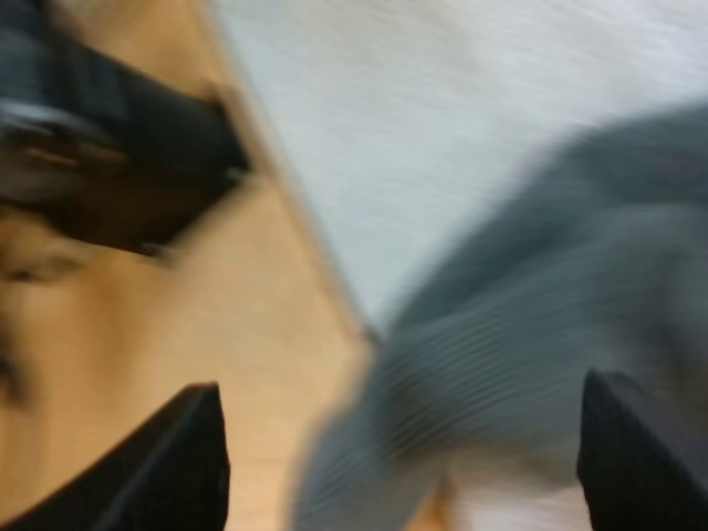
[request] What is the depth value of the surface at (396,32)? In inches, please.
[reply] 13.6 in
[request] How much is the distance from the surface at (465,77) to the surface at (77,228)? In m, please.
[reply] 0.211 m
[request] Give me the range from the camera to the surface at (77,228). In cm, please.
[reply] 35.3 cm
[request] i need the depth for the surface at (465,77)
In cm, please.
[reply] 31.9 cm
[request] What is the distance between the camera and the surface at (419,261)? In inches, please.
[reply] 12.3 in
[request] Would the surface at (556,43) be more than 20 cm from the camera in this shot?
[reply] yes
